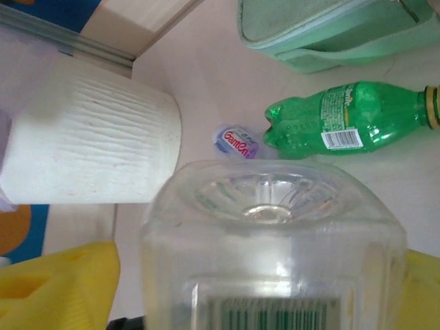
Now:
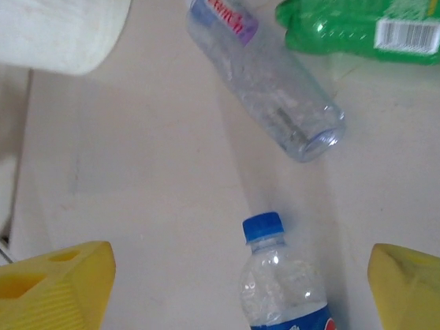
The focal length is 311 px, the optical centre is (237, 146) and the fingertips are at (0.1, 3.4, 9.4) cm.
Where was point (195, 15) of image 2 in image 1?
[218, 147]
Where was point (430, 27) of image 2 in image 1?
[351, 132]
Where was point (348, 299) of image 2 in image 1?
out of view
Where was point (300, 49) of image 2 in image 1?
[287, 157]
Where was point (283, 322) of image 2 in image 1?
out of view
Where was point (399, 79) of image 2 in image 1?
[364, 163]
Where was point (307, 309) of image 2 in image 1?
out of view
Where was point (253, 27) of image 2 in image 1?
[255, 148]
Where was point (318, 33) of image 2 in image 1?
[292, 146]
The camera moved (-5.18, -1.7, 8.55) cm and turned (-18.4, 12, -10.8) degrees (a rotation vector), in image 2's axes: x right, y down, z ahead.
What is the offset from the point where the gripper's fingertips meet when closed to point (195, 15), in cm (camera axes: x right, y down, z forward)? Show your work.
Match in image 1: (218, 147)
Lens distortion: small
Without the rotation = (218, 147) rotated by (18.4, -12, 10.8) degrees = (158, 31)
Parallax in x = 158 - 195 = -37 px
Pixels from centre = 158 - 237 = -79 px
Depth = (focal length · move right - pixels from centre · move ahead) / parallax = (311 · (-5.18) - (-79) · 8.55) / (-37) = (-1610.98 - (-675.45)) / (-37) = -935.53 / (-37) = 25.3 cm
Right of the camera ≈ -3.5 cm
Down from the camera ≈ -10.8 cm
From the fingertips = (right, down, depth) - fingertips = (-3.5, -10.8, 25.3) - (0.1, 3.4, 9.4) = (-3.6, -14.2, 15.9) cm
Between the fingers? no
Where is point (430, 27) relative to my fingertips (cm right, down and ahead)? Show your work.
Match in image 1: (351, 132)
Lens distortion: small
Without the rotation = (351, 132) rotated by (18.4, -12, 10.8) degrees = (296, 47)
Parallax in x = 296 - 430 = -134 px
Pixels from centre = 296 - 237 = 59 px
Depth = (focal length · move right - pixels from centre · move ahead) / parallax = (311 · (-5.18) - 59 · 8.55) / (-134) = (-1610.98 - 504.45) / (-134) = -2115.43 / (-134) = 15.8 cm
Right of the camera ≈ 10.0 cm
Down from the camera ≈ -6.1 cm
From the fingertips = (right, down, depth) - fingertips = (10.0, -6.1, 15.8) - (0.1, 3.4, 9.4) = (9.9, -9.5, 6.4) cm
Between the fingers? no
